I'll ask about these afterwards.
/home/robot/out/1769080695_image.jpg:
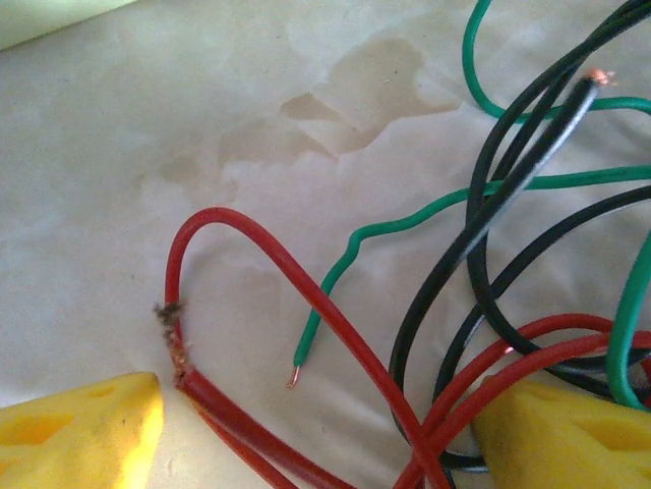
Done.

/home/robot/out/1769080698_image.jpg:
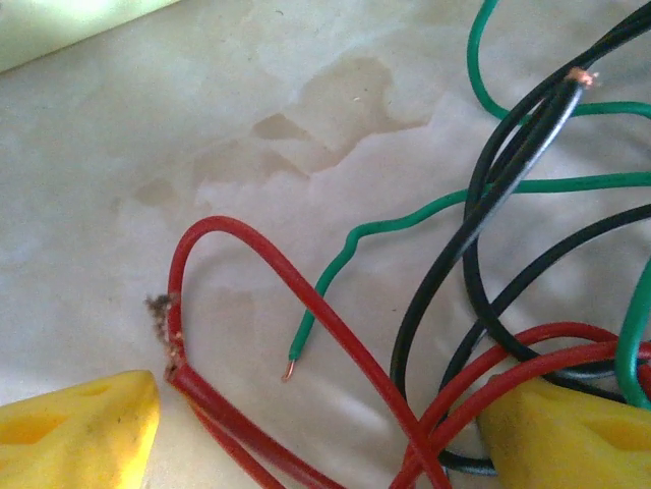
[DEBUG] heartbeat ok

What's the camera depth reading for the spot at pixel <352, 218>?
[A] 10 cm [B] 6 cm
A
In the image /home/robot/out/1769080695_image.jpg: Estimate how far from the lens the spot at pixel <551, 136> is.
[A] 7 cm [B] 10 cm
A
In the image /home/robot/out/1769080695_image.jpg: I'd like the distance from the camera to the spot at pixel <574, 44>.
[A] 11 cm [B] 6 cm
A
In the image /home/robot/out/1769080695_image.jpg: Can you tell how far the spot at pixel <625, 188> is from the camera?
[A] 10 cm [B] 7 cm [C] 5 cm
A
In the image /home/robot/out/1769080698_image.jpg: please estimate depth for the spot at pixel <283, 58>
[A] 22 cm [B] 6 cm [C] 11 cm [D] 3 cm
C
